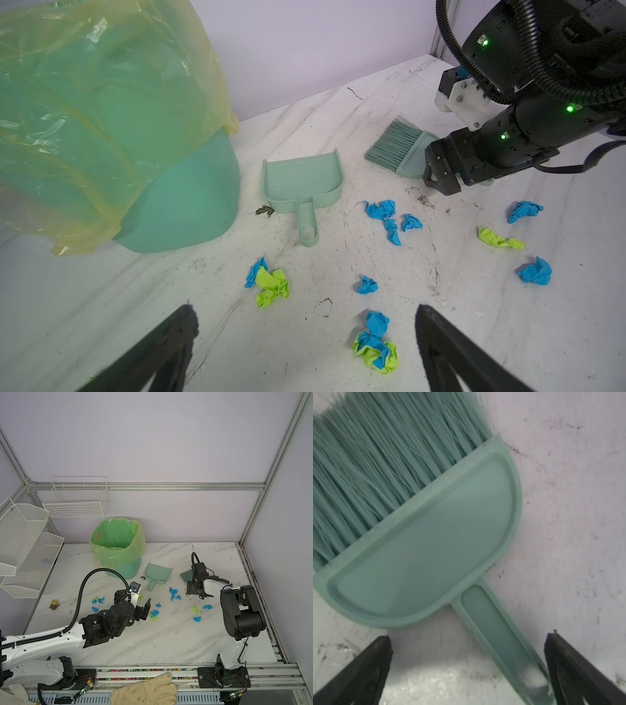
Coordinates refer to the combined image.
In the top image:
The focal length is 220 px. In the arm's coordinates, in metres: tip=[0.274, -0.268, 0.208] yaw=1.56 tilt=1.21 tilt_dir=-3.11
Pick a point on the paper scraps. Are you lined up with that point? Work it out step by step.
Paper scraps: pixel (381, 210)
Where the gripper would land if it went straight down: (326, 373)
Offset right in the image ≈ 0.096 m
Offset up in the image ≈ 0.180 m
Image right, in the arm's axes = (cos(yaw), sin(yaw)) = (cos(1.56), sin(1.56)) = (0.011, 1.000)
Image up, in the arm's axes = (-sin(yaw), cos(yaw)) = (-1.000, 0.011)
Move = offset right × image right + offset up × image up = 0.096 × (0.011, 1.000) + 0.180 × (-1.000, 0.011) = (-0.179, 0.098) m
New position = tip + move = (0.274, -0.268) + (-0.179, 0.098) = (0.095, -0.170) m
Distance to move = √((-0.179)² + 0.098²) = 0.204 m
Lined up (within 0.02 m)? 0.204 ≥ 0.02, so no
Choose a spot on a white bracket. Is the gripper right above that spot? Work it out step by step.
White bracket: pixel (464, 98)
Where the gripper would land if it went straight down: (326, 373)
Offset right in the image ≈ 0.205 m
Offset up in the image ≈ 0.252 m
Image right, in the arm's axes = (cos(yaw), sin(yaw)) = (cos(1.56), sin(1.56)) = (0.011, 1.000)
Image up, in the arm's axes = (-sin(yaw), cos(yaw)) = (-1.000, 0.011)
Move = offset right × image right + offset up × image up = 0.205 × (0.011, 1.000) + 0.252 × (-1.000, 0.011) = (-0.250, 0.208) m
New position = tip + move = (0.274, -0.268) + (-0.250, 0.208) = (0.024, -0.060) m
Distance to move = √((-0.250)² + 0.208²) = 0.325 m
Lined up (within 0.02 m)? 0.325 ≥ 0.02, so no
